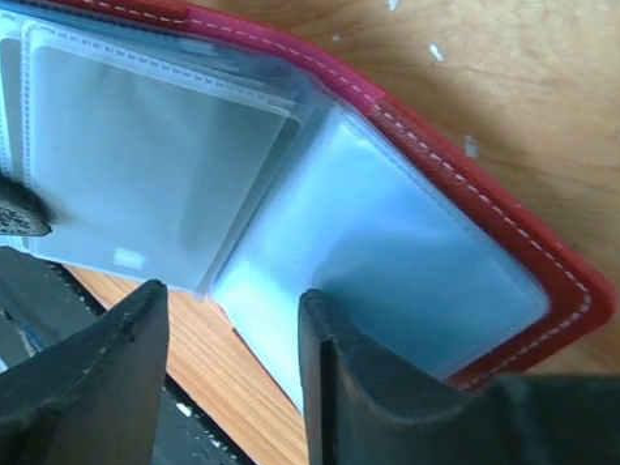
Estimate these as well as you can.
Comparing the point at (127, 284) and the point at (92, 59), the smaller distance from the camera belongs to the point at (92, 59).
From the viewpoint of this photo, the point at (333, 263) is 132 millimetres away.
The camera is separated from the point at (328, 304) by 123 millimetres.
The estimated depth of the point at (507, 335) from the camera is 114 millimetres.
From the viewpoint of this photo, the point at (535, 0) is 105 millimetres away.
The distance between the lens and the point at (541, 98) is 110 millimetres.
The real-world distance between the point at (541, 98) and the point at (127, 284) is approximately 172 millimetres.
